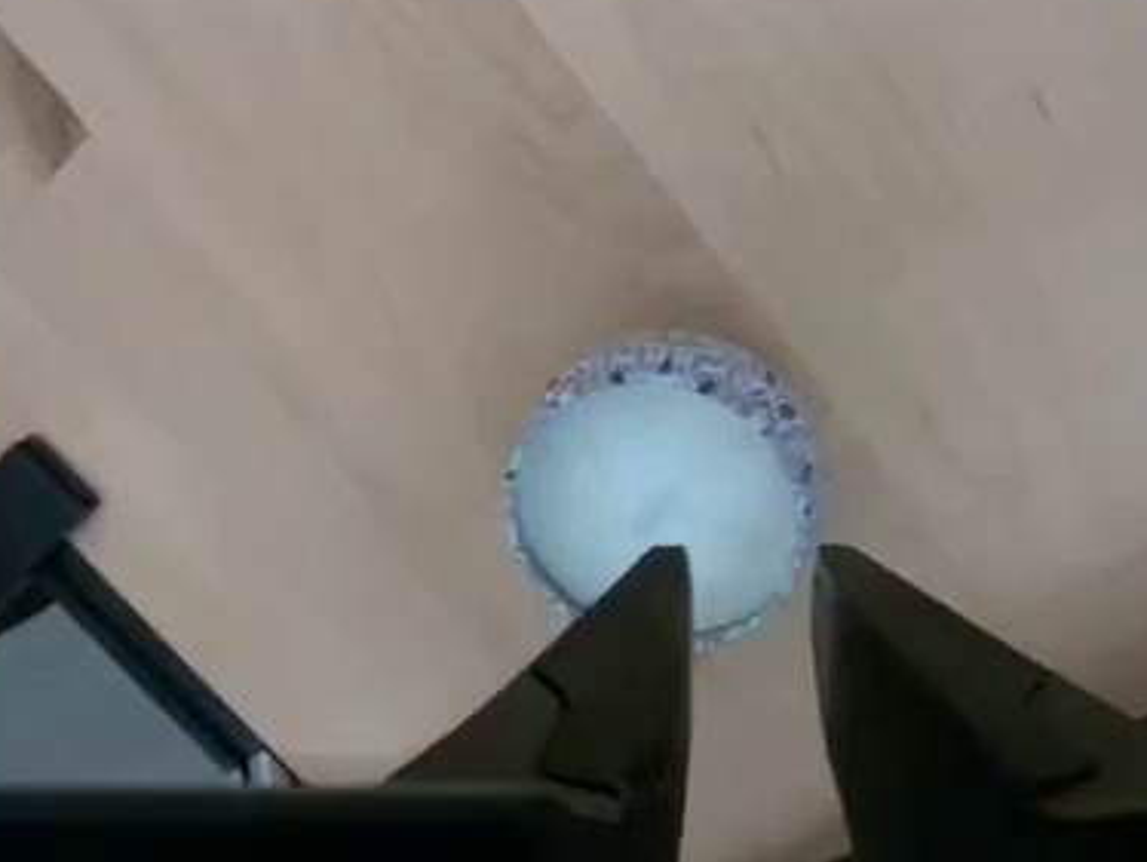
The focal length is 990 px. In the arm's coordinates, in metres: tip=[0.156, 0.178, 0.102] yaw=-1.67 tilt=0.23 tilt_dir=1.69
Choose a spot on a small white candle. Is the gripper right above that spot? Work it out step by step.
Small white candle: pixel (660, 495)
Going straight down, the gripper lands at: (817, 304)
Offset right in the picture ≈ -0.024 m
Offset up in the picture ≈ -0.029 m
Picture right, in the arm's axes = (cos(yaw), sin(yaw)) = (cos(-1.67), sin(-1.67)) = (-0.099, -0.995)
Picture up, in the arm's axes = (-sin(yaw), cos(yaw)) = (0.995, -0.099)
Move = offset right × picture right + offset up × picture up = -0.024 × (-0.099, -0.995) + (-0.029) × (0.995, -0.099) = (-0.026, 0.027) m
New position = tip + move = (0.156, 0.178) + (-0.026, 0.027) = (0.130, 0.205) m
Length of the move = √((-0.026)² + 0.027²) = 0.037 m
Lined up (within 0.02 m)? 0.037 ≥ 0.02, so no
